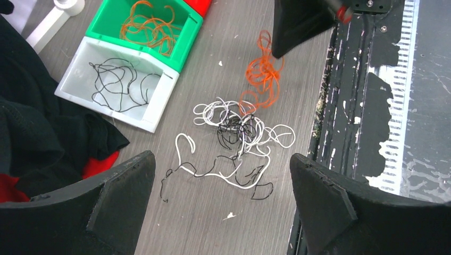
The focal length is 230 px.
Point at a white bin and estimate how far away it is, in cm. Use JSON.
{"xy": [118, 82], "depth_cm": 45.4}
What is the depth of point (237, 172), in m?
0.396
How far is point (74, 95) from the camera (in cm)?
41.1
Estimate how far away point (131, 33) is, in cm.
48.0
